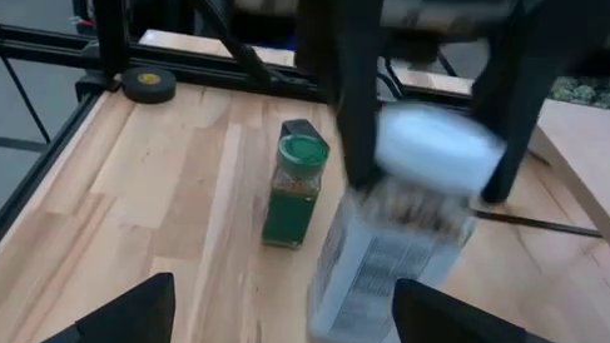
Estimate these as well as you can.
1. Would a stick that only spans the distance from the camera to the green-lidded jar at (303, 150) be long enough to touch the lid at (437, 148) from the camera?
Yes
2. If the camera moved only as far as the lid at (437, 148) is away, would it still fall short of the green-lidded jar at (303, 150)?
Yes
3. With the camera turned upside down around its lens axis, which side of the green-lidded jar at (303, 150) would the lid at (437, 148) be on, left or right?
Left
